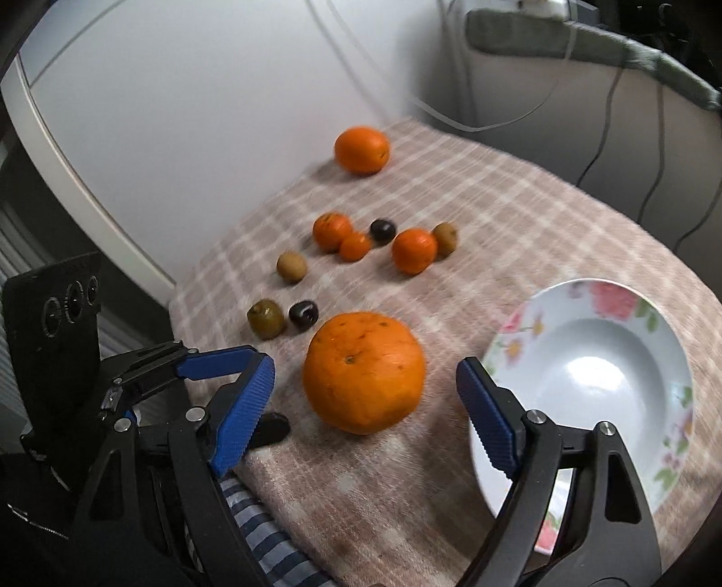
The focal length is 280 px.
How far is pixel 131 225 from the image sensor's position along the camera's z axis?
0.279 meters

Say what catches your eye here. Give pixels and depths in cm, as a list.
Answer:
- large orange [363,377]: 13.4 cm
- greenish fruit [267,319]: 21.7 cm
- white flowered plate [586,375]: 13.7 cm

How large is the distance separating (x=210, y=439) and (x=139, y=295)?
48.4 cm

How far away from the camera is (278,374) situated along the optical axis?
0.684 feet

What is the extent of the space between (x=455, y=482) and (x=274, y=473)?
4.87 inches

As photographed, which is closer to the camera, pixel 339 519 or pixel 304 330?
pixel 339 519

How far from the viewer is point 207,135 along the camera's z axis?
0.279 metres

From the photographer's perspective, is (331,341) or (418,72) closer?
(331,341)

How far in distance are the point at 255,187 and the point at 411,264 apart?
27.3 centimetres

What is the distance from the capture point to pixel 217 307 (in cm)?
27.2

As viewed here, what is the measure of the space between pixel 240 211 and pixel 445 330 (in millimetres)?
333

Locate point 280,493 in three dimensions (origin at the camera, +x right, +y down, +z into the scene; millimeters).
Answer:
(-57, 144, 147)

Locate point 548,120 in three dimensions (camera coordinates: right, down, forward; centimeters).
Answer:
(29.9, -26.6, 31.3)

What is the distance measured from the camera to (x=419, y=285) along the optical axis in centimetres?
22.6

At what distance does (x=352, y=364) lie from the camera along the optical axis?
0.457 ft

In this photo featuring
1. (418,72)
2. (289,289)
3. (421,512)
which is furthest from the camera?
(418,72)

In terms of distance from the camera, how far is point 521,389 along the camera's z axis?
0.462 feet

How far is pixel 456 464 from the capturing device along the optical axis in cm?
13.7
